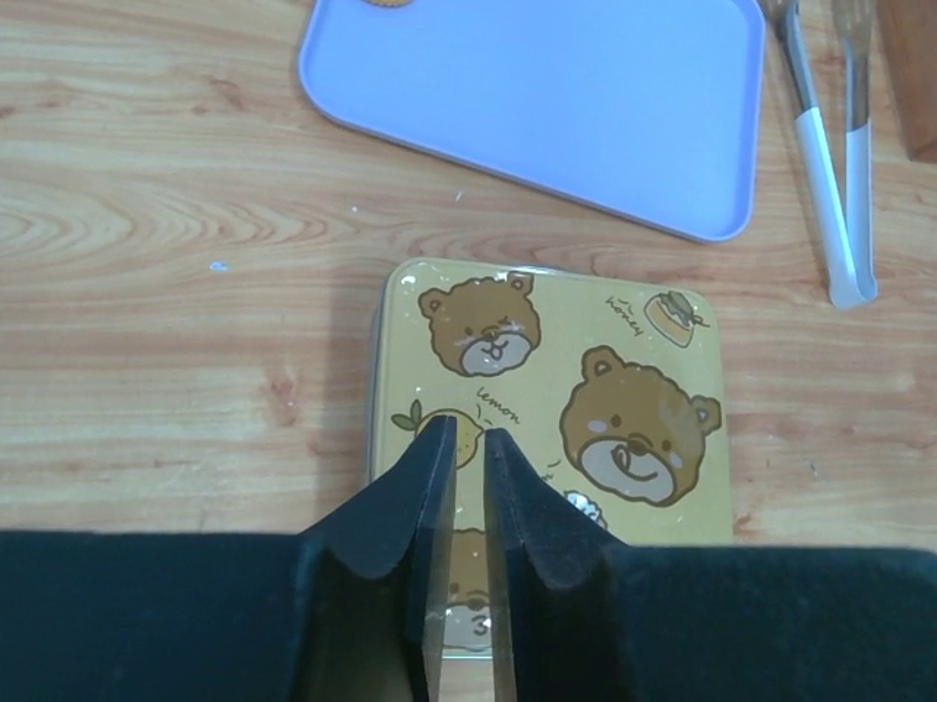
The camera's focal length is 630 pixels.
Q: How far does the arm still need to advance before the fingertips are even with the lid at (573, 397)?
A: It's 104 mm.
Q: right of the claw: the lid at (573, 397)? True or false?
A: True.
